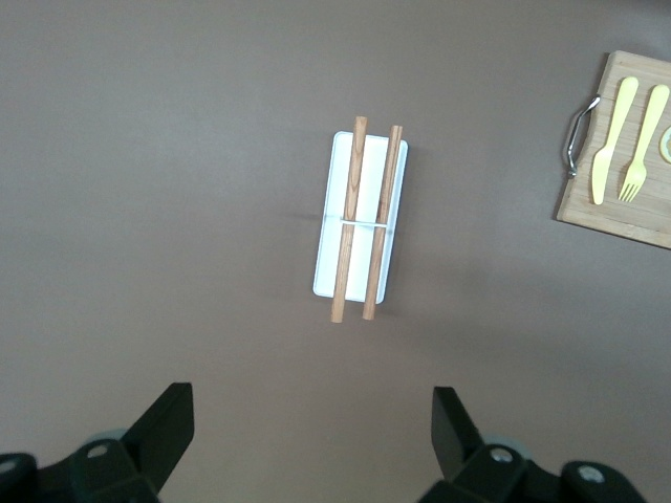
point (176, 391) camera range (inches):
5.5
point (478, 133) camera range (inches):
22.8
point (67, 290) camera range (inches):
24.5
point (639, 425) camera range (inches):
24.6
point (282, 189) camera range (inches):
23.5
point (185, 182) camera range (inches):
23.6
